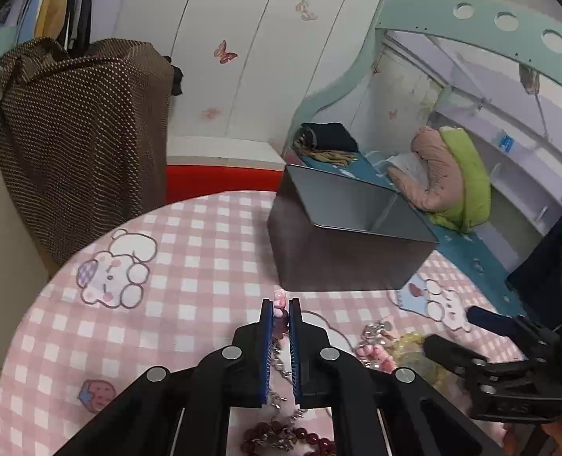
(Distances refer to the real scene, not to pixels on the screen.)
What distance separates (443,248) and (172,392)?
4.197ft

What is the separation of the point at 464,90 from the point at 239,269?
2.28m

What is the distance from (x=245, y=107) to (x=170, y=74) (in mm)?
623

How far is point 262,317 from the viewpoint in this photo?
102mm

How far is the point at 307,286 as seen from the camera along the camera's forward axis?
0.20m

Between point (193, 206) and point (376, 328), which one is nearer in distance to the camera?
point (376, 328)

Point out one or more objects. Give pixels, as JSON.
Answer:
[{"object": "dark red bead bracelet", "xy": [289, 452]}, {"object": "small pink charm", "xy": [279, 301]}, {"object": "brown dotted bag", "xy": [79, 138]}]

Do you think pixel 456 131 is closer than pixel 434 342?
No

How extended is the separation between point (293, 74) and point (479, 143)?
1.42 metres

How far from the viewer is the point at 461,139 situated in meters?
1.17

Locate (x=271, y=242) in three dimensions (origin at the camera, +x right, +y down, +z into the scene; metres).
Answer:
(-0.010, 0.014, 0.237)

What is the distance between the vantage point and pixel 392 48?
1199mm

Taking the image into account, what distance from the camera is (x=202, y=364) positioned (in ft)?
0.23

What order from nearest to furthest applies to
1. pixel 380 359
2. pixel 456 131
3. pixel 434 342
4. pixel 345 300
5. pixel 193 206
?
pixel 434 342 < pixel 380 359 < pixel 345 300 < pixel 193 206 < pixel 456 131

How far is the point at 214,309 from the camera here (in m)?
0.16

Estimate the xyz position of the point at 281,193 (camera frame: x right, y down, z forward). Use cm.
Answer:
(0.0, -3.2, 22.1)

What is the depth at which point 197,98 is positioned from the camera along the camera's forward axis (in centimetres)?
115.4

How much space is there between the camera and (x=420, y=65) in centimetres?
131.4
